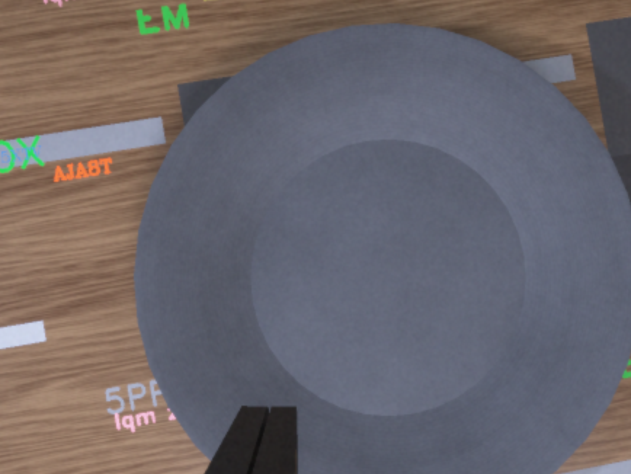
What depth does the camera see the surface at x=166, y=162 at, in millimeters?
Approx. 301 millimeters
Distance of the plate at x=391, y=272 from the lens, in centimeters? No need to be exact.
Approx. 32 centimeters
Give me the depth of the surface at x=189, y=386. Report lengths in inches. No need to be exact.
Approx. 12 inches
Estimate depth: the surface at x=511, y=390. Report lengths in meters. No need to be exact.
Approx. 0.31 meters
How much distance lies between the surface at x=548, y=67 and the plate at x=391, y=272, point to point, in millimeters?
Approx. 131 millimeters
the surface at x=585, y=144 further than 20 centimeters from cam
Yes
